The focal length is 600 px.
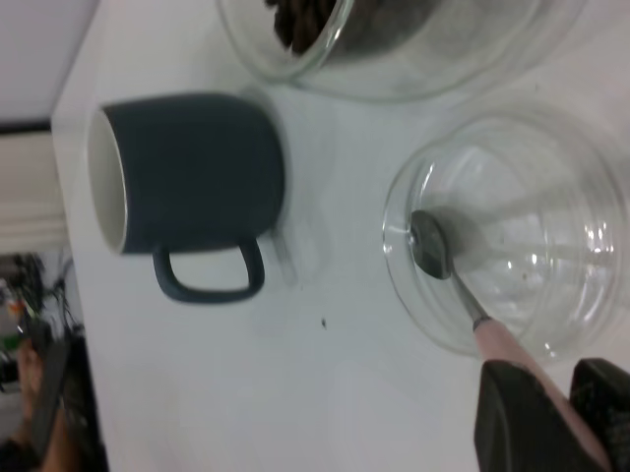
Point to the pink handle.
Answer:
(507, 346)

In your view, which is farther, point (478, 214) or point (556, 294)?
point (478, 214)

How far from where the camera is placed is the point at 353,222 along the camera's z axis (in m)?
0.287

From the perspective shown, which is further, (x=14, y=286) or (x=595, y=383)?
(x=14, y=286)

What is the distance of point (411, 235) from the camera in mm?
251

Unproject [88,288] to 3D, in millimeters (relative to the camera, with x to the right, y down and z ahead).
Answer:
(-309, 66, 841)

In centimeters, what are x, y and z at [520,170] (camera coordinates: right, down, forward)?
(7.1, -2.4, 20.3)

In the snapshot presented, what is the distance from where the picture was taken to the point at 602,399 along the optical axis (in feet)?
0.370

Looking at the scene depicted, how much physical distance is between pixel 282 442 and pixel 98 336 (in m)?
0.516

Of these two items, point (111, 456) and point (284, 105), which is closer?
point (284, 105)

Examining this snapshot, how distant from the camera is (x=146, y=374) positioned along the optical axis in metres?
0.645

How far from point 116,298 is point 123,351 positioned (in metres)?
0.065

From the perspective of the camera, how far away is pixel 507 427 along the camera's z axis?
0.320ft

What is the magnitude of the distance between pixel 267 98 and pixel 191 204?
81mm

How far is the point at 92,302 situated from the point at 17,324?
1632 millimetres

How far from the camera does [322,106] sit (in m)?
0.295

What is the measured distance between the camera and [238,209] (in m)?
0.320

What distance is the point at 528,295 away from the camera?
20.8 cm
